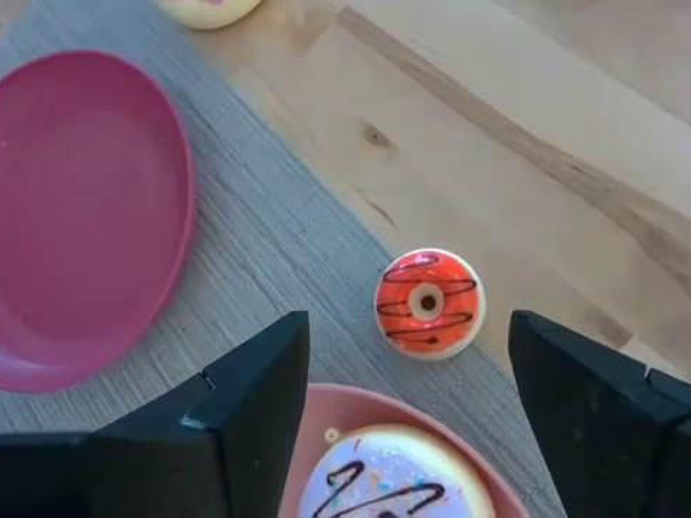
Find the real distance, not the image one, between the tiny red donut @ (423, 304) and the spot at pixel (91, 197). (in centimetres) 22
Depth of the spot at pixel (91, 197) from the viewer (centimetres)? 30
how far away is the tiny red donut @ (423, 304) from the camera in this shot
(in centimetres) 21
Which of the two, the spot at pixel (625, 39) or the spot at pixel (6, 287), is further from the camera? spot at pixel (6, 287)
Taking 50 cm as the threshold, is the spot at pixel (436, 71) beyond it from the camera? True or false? false
